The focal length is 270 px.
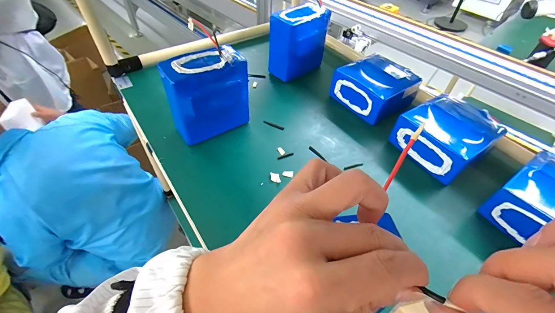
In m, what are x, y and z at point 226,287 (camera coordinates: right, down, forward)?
(-0.030, 0.078, 0.163)

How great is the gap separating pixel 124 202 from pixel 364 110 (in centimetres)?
79.9

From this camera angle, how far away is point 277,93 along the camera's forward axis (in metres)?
0.694

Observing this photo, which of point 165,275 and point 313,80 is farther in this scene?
point 313,80

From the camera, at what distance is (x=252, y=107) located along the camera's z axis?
62.9 centimetres

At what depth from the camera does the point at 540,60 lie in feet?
3.432

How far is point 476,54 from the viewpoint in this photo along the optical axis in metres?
1.192

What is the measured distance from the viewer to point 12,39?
1.075 metres

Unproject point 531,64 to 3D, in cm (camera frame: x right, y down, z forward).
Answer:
(97.0, -35.0, 104.5)

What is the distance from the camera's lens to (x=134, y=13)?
90.01 inches

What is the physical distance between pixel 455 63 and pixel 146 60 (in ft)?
4.293

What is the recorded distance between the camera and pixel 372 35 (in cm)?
134.6

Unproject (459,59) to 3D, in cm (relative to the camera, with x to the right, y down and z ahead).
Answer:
(84.0, -44.4, 126.0)

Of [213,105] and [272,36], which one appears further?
[272,36]

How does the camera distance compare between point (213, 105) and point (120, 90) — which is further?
point (120, 90)

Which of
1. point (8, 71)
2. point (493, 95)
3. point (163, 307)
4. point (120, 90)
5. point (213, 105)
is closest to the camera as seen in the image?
point (163, 307)

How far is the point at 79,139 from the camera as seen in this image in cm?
87.2

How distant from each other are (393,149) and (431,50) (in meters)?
1.019

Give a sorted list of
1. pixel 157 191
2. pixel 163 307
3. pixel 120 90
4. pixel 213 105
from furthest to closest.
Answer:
pixel 157 191, pixel 120 90, pixel 213 105, pixel 163 307

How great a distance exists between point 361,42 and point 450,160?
3.451ft

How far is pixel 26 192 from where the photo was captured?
0.705 m

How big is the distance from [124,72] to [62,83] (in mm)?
834

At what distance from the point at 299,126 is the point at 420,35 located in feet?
3.425
